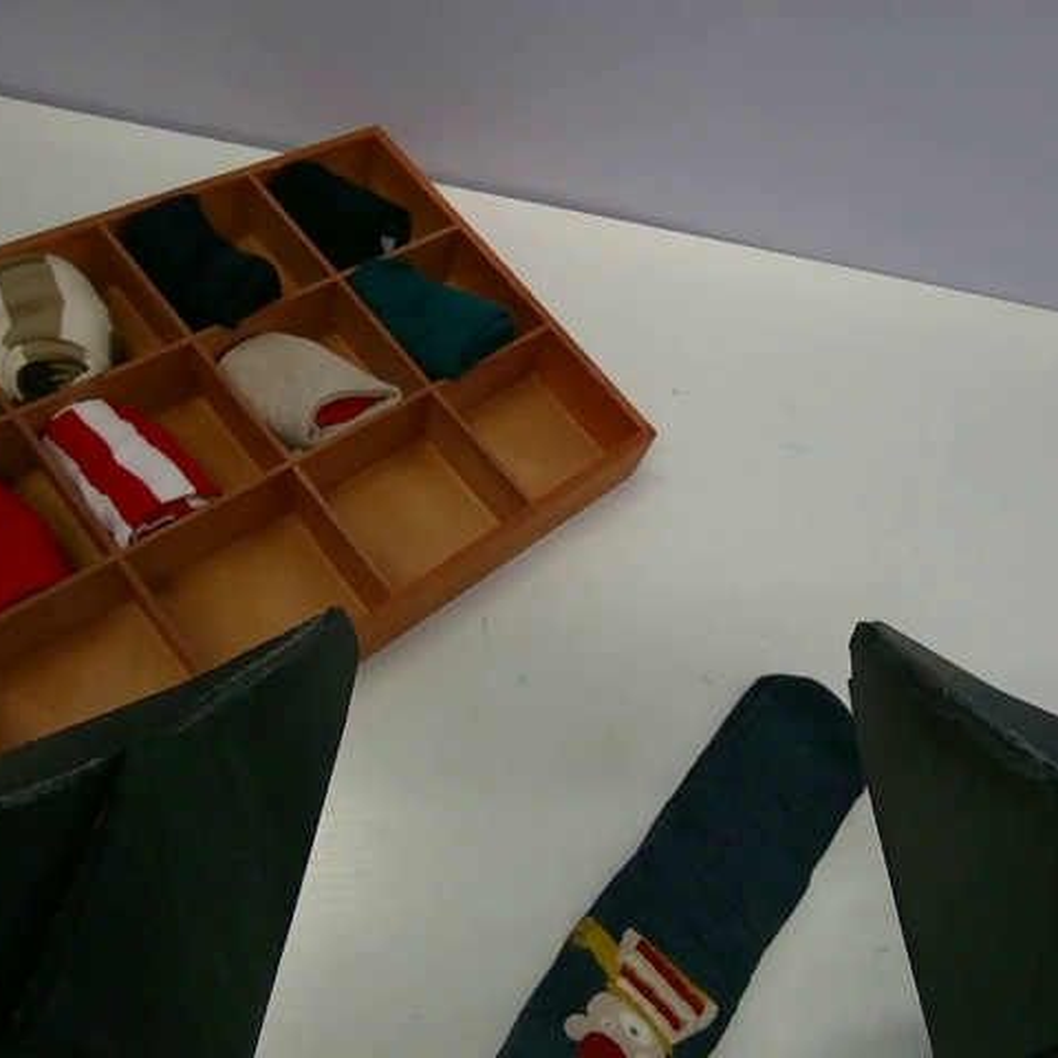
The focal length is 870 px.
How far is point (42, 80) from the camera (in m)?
0.505
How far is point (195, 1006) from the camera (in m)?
0.097
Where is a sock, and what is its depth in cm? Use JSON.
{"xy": [649, 979], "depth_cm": 39.1}
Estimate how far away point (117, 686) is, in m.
0.384
